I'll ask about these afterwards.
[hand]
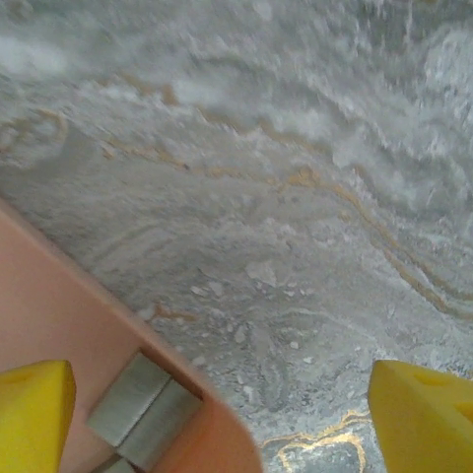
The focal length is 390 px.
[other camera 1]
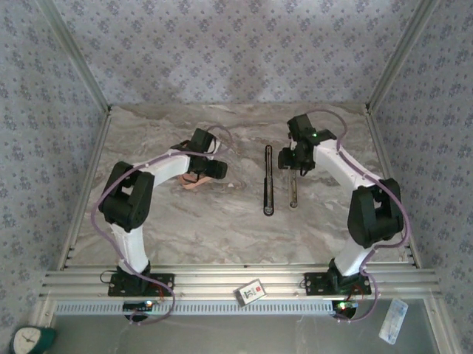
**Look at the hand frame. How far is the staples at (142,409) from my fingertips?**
1.6 inches

